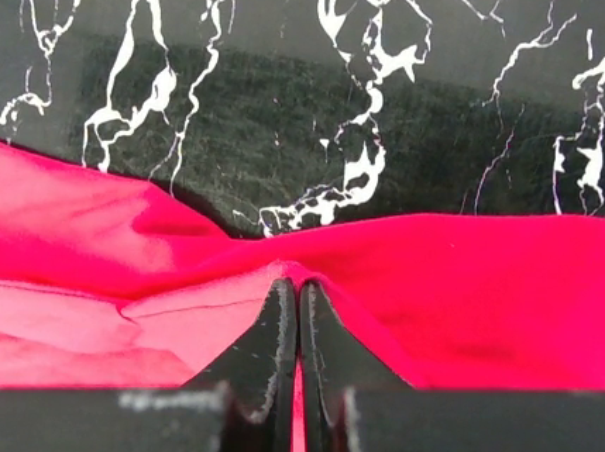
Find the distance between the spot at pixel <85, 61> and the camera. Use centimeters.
I'd say 27.7 centimeters.
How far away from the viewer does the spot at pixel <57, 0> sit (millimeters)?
I'd say 280 millimeters.
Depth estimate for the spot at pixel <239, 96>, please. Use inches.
10.0 inches or so.
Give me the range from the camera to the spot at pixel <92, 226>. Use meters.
Estimated at 0.272 meters.
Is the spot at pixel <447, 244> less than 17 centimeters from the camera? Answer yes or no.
no
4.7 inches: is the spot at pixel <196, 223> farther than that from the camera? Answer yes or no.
yes
